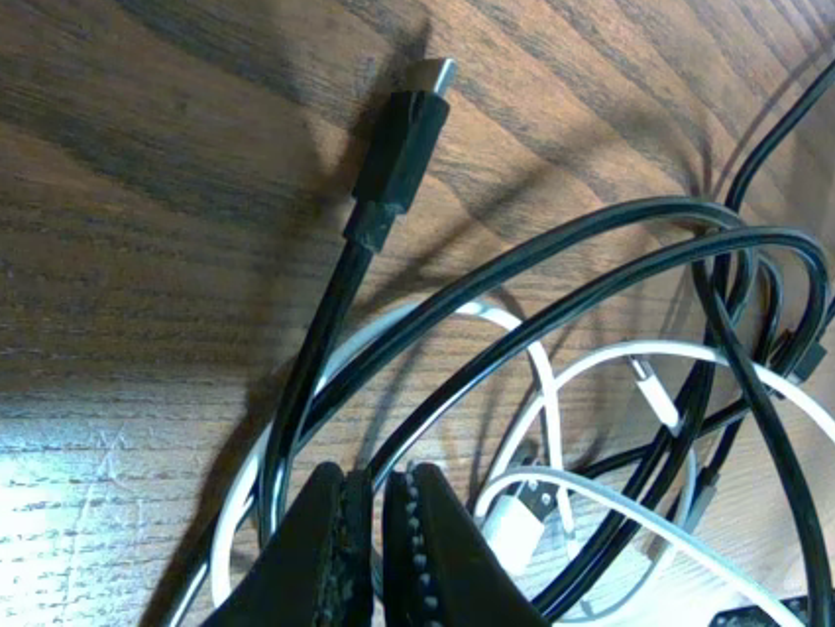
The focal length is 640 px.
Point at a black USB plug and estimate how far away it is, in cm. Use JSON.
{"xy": [417, 109], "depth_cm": 10.1}
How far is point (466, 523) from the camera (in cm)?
7.3
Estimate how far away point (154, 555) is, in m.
0.105
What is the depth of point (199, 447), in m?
0.103
